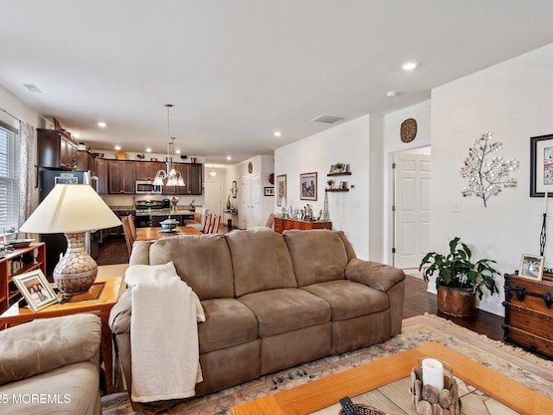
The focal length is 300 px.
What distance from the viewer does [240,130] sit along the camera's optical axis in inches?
253

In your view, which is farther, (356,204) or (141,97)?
(356,204)

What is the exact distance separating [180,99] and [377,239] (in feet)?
12.7

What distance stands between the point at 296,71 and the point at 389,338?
2.90 metres

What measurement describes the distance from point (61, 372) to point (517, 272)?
133 inches

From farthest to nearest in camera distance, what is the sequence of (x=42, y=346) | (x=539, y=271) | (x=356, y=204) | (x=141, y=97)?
(x=356, y=204)
(x=141, y=97)
(x=539, y=271)
(x=42, y=346)

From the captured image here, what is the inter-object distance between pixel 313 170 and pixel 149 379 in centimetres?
567

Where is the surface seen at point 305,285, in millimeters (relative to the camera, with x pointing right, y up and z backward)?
(280, -726, -2792)

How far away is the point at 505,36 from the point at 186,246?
331 cm

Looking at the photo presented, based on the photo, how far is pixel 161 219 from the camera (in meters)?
8.65

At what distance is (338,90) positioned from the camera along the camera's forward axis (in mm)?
3928

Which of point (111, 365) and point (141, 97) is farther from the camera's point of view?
point (141, 97)

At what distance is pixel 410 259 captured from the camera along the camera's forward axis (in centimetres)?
516

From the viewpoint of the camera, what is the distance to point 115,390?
2.02 meters

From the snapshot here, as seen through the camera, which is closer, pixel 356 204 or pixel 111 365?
pixel 111 365

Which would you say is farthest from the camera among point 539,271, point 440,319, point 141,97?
point 141,97

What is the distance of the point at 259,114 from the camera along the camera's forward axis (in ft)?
17.0

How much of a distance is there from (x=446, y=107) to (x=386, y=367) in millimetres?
3378

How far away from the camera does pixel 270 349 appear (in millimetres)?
2091

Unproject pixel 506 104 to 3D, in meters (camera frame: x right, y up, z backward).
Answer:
(2.41, 1.07, -3.01)

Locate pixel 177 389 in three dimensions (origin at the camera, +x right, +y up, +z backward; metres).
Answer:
(-0.57, -1.05, -1.76)

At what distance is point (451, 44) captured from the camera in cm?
269

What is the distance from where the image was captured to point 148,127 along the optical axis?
6.21 meters
